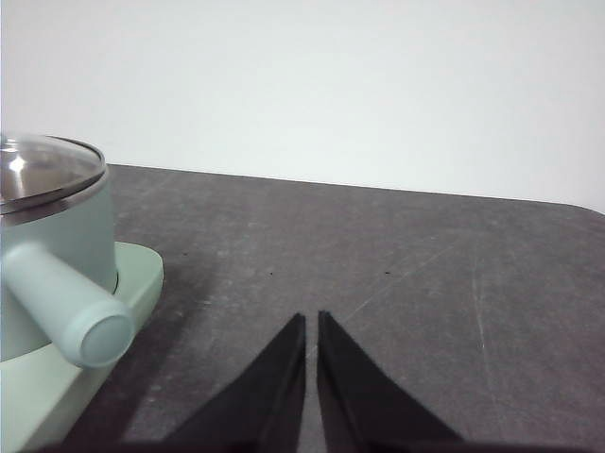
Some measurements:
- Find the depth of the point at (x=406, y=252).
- 52.3 cm
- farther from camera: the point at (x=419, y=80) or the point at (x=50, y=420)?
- the point at (x=419, y=80)
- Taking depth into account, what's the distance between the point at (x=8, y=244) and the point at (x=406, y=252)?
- 41.0 cm
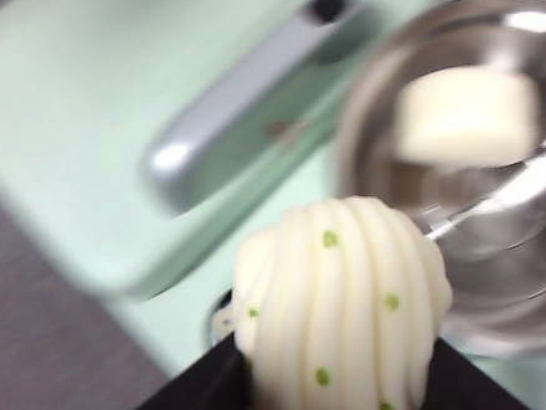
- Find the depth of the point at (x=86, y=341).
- 35.7 cm
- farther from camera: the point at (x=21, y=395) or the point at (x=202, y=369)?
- the point at (x=21, y=395)
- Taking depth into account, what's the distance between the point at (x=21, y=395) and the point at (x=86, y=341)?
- 4.7 cm
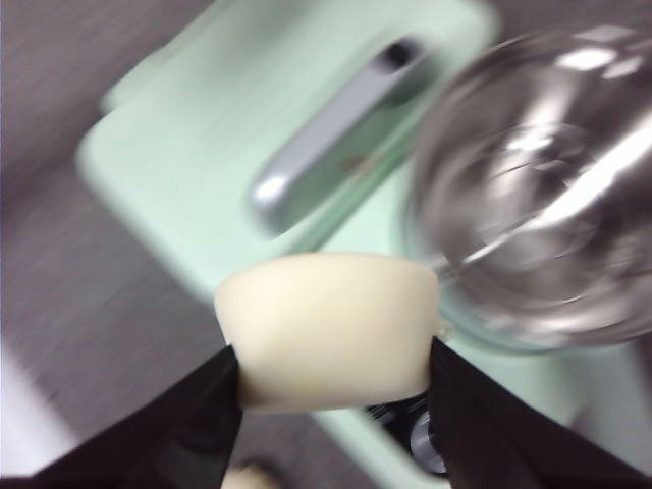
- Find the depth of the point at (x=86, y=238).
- 38.2 cm
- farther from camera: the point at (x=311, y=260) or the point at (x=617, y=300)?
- the point at (x=617, y=300)
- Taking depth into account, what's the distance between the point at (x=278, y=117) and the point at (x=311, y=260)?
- 20.0 cm
